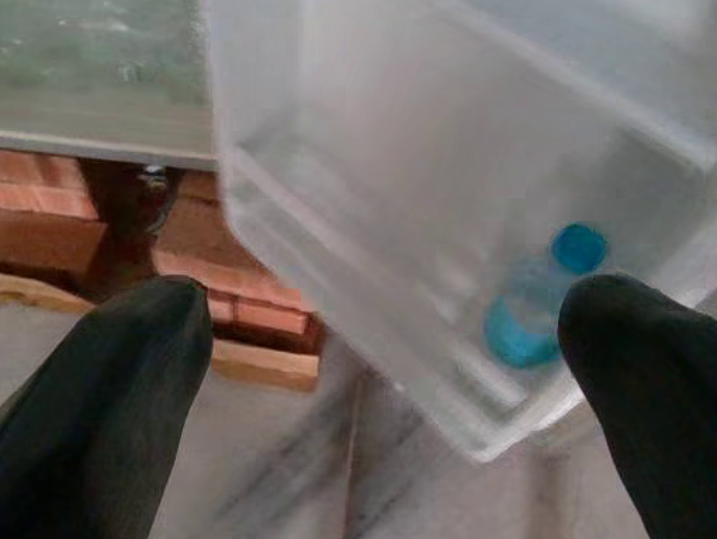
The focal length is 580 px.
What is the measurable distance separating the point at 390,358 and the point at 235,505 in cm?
37.3

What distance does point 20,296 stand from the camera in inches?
32.67

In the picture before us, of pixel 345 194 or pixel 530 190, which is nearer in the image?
pixel 530 190

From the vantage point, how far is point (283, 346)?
80.2 cm

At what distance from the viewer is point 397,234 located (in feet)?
1.617

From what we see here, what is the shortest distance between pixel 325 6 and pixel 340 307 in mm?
252

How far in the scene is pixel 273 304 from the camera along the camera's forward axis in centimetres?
74.1

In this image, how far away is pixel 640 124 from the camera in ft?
0.828

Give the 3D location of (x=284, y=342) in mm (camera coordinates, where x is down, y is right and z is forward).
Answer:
(101, -103, 793)

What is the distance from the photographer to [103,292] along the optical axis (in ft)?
2.748

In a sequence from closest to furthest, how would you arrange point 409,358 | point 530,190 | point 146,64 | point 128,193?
point 530,190 < point 409,358 < point 146,64 < point 128,193

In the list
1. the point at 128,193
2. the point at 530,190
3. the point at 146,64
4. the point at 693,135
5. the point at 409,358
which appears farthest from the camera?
the point at 128,193

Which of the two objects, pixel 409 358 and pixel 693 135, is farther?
pixel 409 358

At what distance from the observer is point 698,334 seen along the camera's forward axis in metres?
0.074

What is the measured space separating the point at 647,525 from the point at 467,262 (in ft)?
1.283

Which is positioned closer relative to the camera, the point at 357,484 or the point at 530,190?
the point at 530,190

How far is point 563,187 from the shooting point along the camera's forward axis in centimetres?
36.8

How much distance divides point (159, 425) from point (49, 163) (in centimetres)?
80.9

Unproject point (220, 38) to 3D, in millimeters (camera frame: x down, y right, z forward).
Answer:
(-165, -99, 404)

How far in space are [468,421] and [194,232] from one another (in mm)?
419

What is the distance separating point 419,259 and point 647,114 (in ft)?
0.822

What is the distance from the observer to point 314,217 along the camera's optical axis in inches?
19.09

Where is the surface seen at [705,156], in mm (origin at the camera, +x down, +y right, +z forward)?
(-48, 146, 242)
